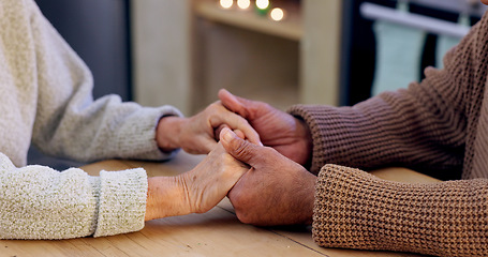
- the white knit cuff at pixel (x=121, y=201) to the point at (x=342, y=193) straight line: 0.32 m.
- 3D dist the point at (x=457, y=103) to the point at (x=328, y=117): 0.22 m.
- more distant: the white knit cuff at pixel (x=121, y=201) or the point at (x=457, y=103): The point at (x=457, y=103).
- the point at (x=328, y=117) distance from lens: 1.69 m.
